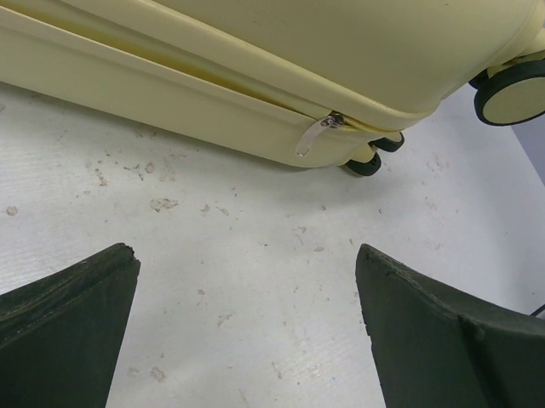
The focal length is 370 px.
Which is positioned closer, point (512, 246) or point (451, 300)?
point (451, 300)

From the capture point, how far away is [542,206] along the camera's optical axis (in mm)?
597

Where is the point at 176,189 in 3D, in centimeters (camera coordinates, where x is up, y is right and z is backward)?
(1.1, -7.8, -29.5)

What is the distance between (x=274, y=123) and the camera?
26.0cm

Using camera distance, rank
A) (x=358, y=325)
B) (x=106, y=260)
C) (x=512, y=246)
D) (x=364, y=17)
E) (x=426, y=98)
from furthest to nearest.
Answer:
(x=512, y=246) → (x=358, y=325) → (x=426, y=98) → (x=364, y=17) → (x=106, y=260)

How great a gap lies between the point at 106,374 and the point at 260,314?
7.10 inches

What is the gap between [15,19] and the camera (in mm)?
182

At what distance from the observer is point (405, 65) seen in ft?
0.668

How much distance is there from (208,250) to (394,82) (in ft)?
0.582

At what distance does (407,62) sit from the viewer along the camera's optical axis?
20.1 centimetres

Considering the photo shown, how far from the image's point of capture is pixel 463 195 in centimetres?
50.0

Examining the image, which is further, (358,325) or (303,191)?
(303,191)

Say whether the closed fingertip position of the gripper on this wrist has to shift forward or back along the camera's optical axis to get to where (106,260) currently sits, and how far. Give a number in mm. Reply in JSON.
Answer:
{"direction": "back", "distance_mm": 30}

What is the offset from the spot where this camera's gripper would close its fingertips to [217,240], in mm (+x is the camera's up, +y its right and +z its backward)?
(-10, -32, -148)

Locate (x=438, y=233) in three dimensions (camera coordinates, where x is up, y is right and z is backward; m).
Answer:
(-0.035, 0.195, -0.442)

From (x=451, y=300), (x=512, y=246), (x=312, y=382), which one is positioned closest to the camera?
(x=451, y=300)

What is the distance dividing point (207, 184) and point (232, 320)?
0.113m

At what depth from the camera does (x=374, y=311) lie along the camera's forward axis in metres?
0.125

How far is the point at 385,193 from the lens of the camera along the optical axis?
42.2 cm

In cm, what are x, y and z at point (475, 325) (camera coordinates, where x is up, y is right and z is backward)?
(-2.3, 3.8, -7.0)

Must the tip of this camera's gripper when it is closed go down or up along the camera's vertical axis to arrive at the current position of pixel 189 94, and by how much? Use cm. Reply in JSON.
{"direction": "up", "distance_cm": 8.9}

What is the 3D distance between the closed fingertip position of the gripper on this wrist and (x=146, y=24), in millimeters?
122

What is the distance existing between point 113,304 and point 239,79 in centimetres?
14.6

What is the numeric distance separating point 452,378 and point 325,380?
9.71 inches

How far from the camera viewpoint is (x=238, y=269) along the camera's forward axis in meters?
0.296

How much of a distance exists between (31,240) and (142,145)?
0.109 meters

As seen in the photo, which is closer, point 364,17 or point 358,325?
point 364,17
